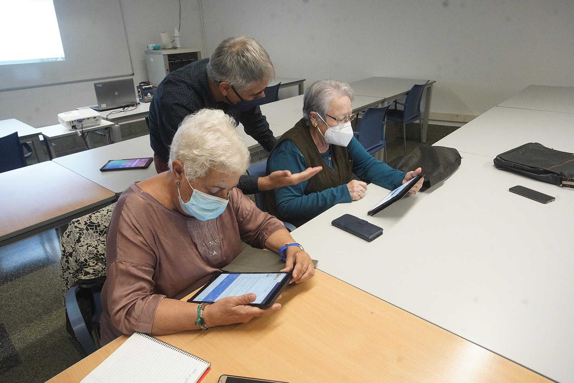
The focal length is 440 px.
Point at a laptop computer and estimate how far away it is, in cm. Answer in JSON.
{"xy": [114, 94], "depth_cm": 322.6}
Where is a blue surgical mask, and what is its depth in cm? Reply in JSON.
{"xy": [202, 205], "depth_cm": 106.9}
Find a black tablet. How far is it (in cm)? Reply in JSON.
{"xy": [244, 286], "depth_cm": 106.6}
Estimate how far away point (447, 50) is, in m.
3.520
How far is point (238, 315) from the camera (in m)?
0.958
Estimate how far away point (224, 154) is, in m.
1.032
